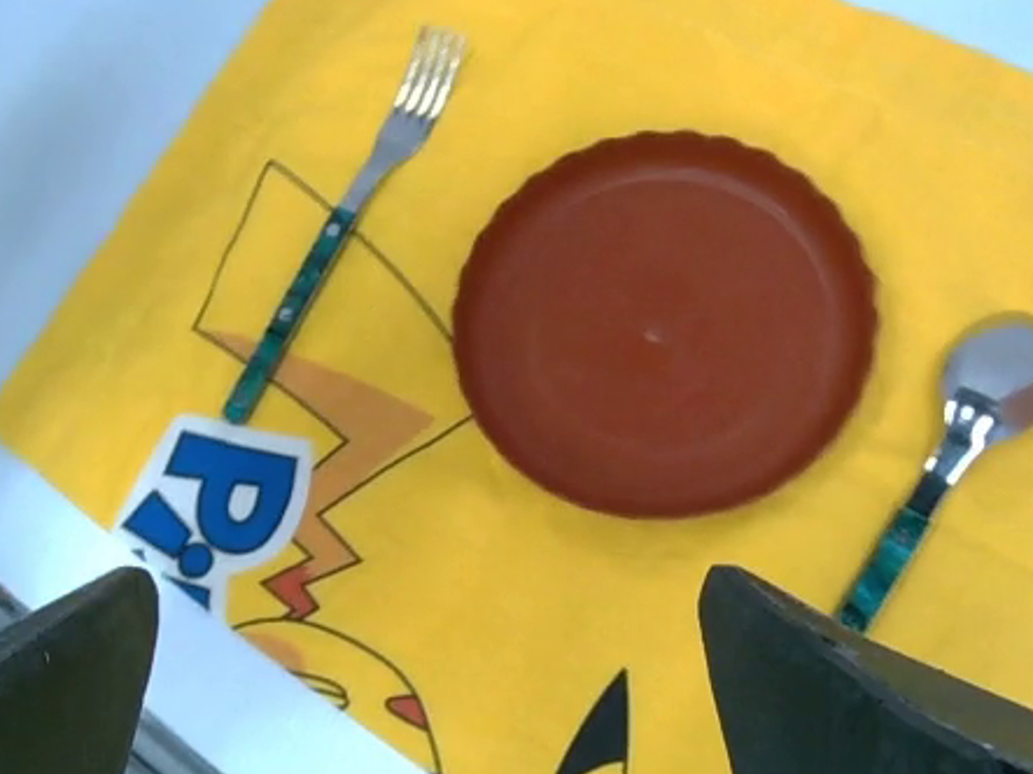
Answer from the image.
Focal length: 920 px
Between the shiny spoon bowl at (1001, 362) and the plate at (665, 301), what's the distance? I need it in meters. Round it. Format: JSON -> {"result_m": 0.14}
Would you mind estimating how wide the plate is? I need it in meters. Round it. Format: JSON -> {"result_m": 0.17}
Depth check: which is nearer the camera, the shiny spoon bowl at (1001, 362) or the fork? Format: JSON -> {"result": "shiny spoon bowl"}
